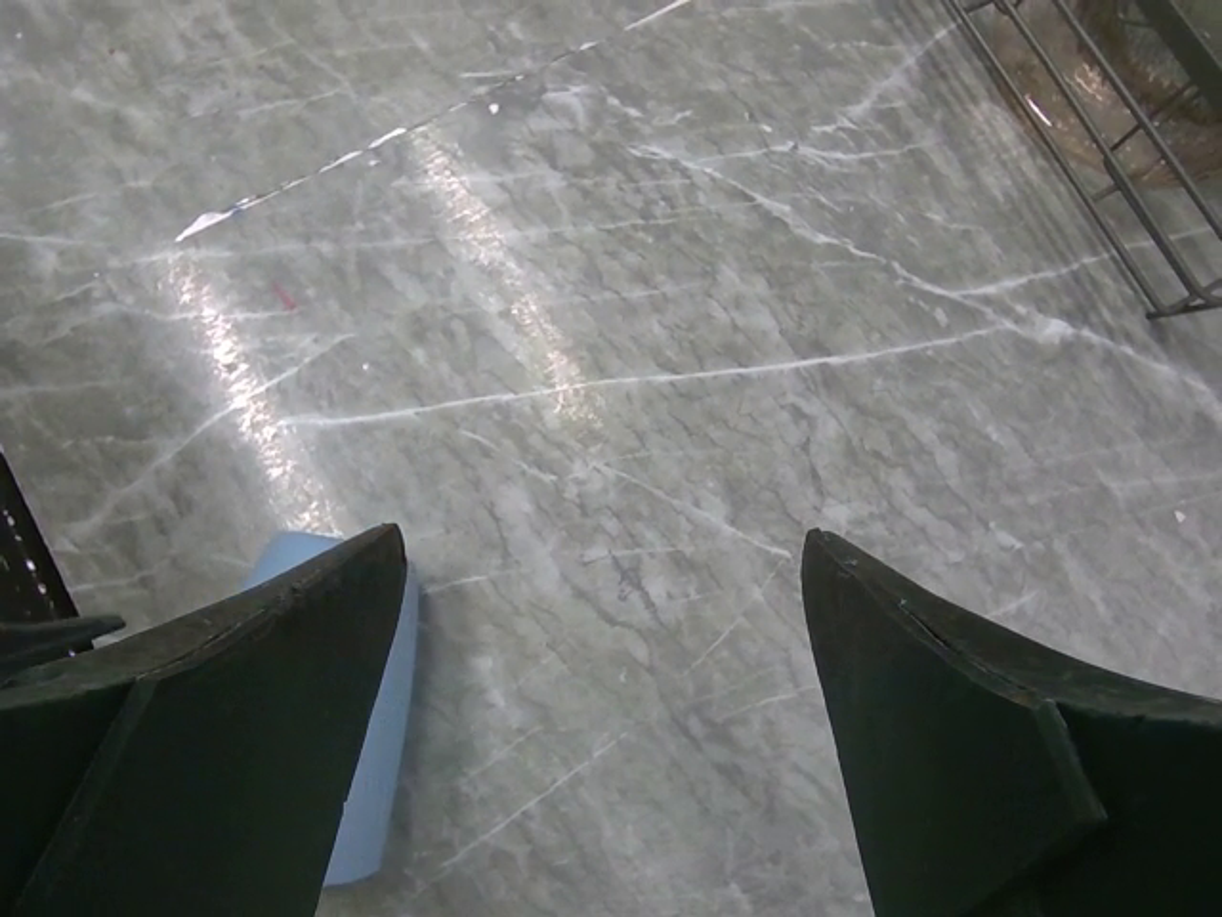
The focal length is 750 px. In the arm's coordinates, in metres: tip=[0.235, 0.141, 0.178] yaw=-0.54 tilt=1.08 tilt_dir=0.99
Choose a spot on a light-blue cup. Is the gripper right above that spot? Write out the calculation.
Light-blue cup: pixel (358, 851)
Where the gripper would land: (589, 579)
Gap right in the picture ≈ -0.080 m
Gap up in the picture ≈ -0.094 m
Picture right, in the arm's axes = (cos(yaw), sin(yaw)) = (cos(-0.54), sin(-0.54)) = (0.858, -0.514)
Picture up, in the arm's axes = (-sin(yaw), cos(yaw)) = (0.514, 0.858)
Move = gap right * picture right + gap up * picture up = -0.080 * (0.858, -0.514) + (-0.094) * (0.514, 0.858) = (-0.117, -0.040) m
Goal = tip + move = (0.235, 0.141) + (-0.117, -0.040) = (0.118, 0.101) m
Length of the move = sqrt((-0.117)^2 + (-0.040)^2) = 0.124 m
Lined up (within 0.02 m)? 0.124 >= 0.02, so no
